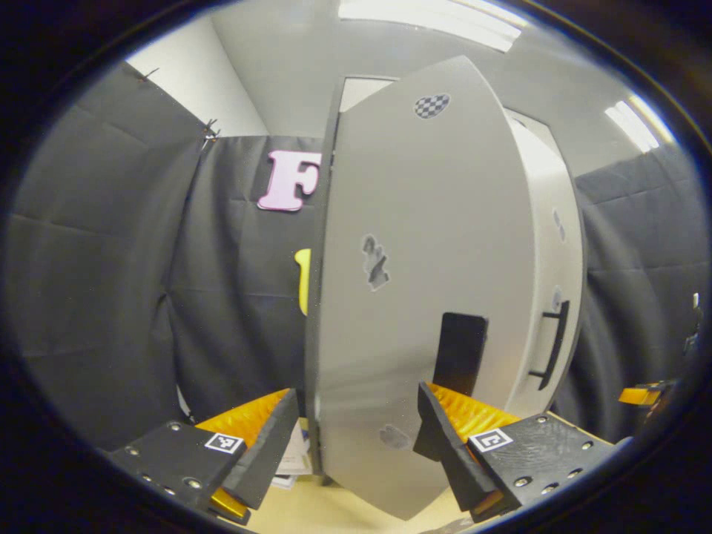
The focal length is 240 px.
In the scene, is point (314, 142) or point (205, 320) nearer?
point (205, 320)

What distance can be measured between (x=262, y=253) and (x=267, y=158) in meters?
0.485

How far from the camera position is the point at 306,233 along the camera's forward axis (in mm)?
891

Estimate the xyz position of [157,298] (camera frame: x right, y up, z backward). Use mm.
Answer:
(-699, -123, -614)

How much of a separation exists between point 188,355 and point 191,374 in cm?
9.6

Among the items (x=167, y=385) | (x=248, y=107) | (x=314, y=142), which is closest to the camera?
(x=167, y=385)

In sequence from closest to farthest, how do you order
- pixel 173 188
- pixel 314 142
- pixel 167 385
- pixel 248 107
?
pixel 167 385, pixel 173 188, pixel 314 142, pixel 248 107

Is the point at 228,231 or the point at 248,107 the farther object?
the point at 248,107

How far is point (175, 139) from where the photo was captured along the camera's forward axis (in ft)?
2.077

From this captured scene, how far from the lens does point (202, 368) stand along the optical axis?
69.4cm

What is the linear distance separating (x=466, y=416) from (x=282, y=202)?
946 millimetres

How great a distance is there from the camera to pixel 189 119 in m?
0.673

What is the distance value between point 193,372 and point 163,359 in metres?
0.153

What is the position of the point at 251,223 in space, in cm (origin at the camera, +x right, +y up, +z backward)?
(-40.1, 19.2, -84.1)

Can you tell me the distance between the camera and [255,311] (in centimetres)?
79.7

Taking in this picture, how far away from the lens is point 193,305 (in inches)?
28.45

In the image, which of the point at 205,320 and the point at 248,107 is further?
the point at 248,107

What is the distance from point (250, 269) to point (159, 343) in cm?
47.8

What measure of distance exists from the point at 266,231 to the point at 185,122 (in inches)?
29.32

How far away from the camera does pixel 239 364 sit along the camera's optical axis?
2.443 feet

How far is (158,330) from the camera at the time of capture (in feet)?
1.923

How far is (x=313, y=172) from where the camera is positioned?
3.000 ft

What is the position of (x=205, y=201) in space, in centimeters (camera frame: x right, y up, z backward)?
(-61.1, 30.9, -79.6)
